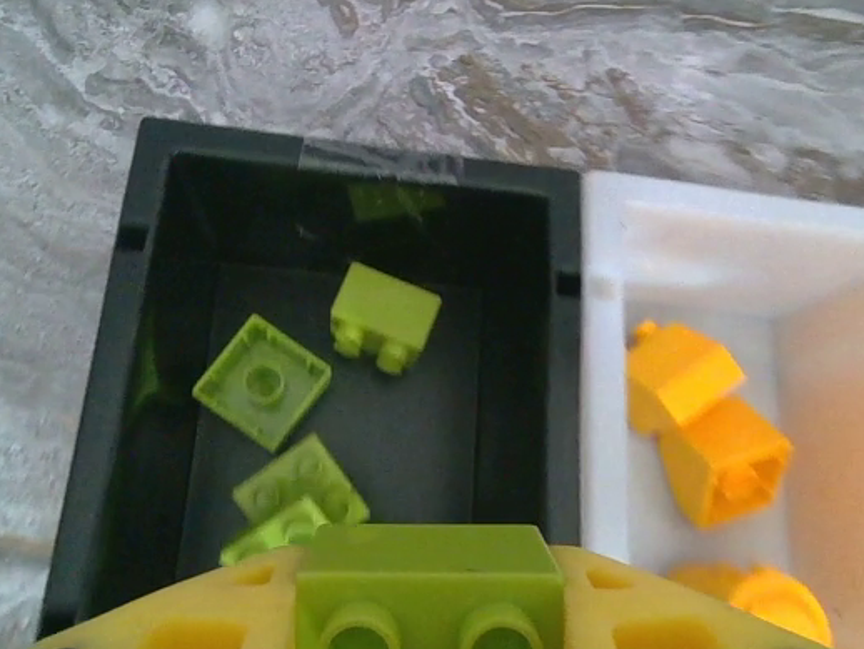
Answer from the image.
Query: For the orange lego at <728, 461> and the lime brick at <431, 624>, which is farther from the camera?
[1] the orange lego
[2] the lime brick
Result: 1
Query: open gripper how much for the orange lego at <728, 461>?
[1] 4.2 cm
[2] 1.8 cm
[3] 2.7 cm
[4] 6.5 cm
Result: 1
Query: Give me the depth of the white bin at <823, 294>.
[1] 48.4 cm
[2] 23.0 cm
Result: 2
